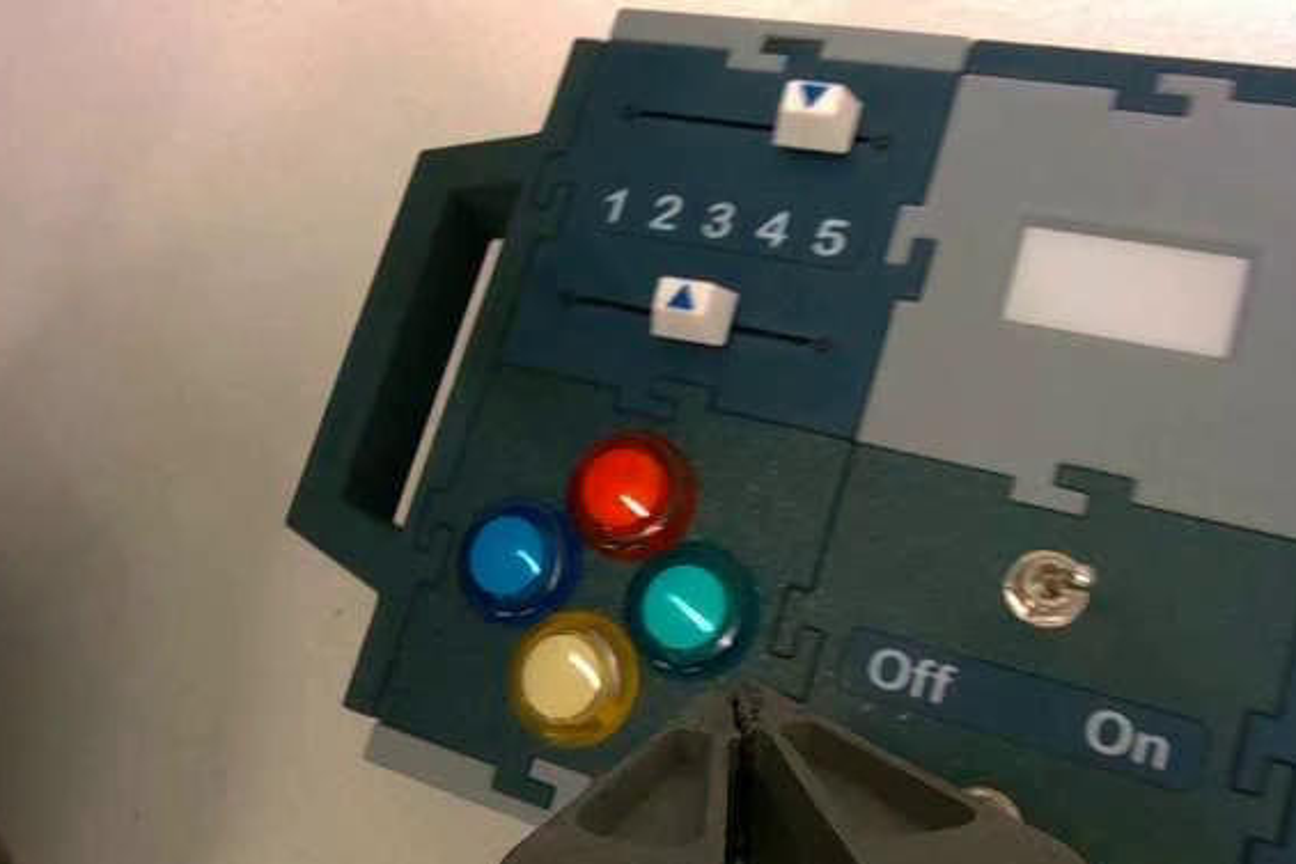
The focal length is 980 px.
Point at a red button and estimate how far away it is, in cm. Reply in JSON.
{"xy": [631, 491], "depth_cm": 23.7}
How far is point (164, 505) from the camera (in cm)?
39.3
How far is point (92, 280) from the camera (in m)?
0.43
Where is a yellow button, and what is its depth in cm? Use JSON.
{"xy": [574, 679], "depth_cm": 23.2}
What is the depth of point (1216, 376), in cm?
21.4
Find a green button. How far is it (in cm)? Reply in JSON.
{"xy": [691, 606], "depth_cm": 22.7}
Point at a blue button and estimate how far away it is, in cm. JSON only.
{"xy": [519, 562], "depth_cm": 24.1}
